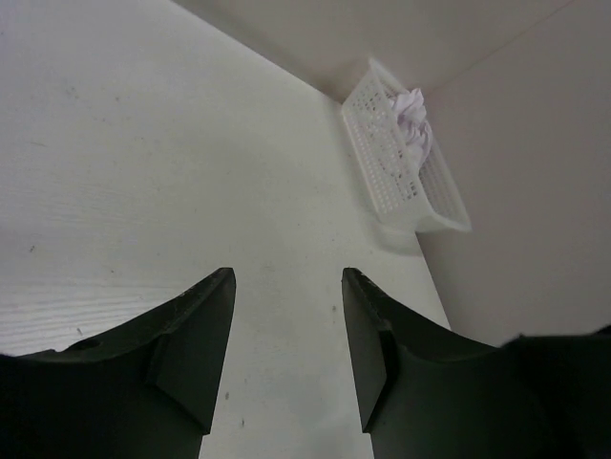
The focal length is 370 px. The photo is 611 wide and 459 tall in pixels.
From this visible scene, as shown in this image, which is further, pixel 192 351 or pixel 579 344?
pixel 192 351

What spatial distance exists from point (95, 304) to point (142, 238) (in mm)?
69

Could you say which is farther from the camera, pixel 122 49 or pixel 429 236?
pixel 429 236

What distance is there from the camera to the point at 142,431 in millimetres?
70

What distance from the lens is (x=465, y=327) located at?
775 mm

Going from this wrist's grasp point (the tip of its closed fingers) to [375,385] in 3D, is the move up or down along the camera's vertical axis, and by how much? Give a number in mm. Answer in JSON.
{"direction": "down", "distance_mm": 20}

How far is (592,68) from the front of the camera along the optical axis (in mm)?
668

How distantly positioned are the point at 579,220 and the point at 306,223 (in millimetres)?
520

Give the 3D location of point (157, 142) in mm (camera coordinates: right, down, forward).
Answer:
(-141, -92, 369)

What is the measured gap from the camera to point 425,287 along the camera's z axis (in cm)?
72.2

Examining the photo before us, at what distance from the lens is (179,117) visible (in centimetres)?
40.6

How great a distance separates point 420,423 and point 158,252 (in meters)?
0.296

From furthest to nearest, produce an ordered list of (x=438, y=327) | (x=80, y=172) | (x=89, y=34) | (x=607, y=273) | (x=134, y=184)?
(x=607, y=273) > (x=89, y=34) > (x=134, y=184) > (x=80, y=172) > (x=438, y=327)

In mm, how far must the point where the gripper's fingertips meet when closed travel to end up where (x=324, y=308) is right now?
323

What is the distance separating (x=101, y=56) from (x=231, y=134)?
15.8 centimetres

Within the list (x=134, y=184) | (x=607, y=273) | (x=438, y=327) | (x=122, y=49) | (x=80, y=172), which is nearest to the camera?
(x=438, y=327)

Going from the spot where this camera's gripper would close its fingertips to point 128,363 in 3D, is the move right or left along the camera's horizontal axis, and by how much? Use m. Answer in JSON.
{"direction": "left", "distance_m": 0.024}

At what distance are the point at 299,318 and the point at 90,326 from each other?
221 millimetres

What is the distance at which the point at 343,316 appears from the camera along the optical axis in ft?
1.590

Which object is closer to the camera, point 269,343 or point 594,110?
point 269,343

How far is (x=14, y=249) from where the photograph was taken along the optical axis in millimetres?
243

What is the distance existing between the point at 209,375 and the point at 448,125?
86.1cm

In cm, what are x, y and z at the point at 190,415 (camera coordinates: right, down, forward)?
(-2.8, 4.7, 9.6)

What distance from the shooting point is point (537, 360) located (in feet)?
0.113

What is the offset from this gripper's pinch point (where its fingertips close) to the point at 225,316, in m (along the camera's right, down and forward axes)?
(-0.023, 0.014, -0.009)

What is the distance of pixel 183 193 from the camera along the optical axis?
0.369 metres

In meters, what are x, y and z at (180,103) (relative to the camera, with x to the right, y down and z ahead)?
(-0.132, -0.147, 0.416)
